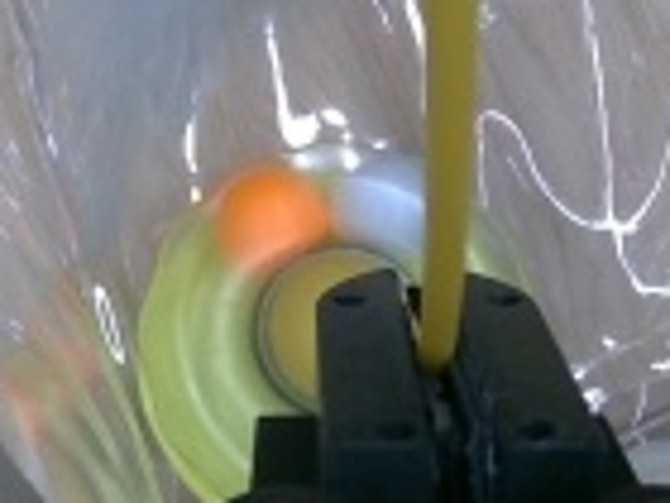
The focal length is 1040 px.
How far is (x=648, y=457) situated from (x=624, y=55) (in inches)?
4.41

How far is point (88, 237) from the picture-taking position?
27.0 centimetres

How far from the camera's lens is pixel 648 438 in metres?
0.287

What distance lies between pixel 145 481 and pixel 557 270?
0.408 feet

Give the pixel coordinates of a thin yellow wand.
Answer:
(447, 16)

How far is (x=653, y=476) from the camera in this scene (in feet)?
0.939

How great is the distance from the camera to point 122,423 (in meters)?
0.269

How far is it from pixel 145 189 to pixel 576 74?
0.401 ft

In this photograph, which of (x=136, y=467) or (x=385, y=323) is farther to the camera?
(x=136, y=467)

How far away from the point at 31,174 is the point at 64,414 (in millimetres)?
62

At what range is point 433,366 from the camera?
9.9 cm

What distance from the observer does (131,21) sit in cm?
27.5

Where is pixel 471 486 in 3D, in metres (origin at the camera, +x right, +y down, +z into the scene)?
(0.011, 0.019, 0.082)

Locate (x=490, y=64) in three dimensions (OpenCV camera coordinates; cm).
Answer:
(4.3, -5.1, 28.7)

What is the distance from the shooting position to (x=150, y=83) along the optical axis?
10.82 inches

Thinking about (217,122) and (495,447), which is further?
(217,122)

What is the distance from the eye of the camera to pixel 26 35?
0.271 metres
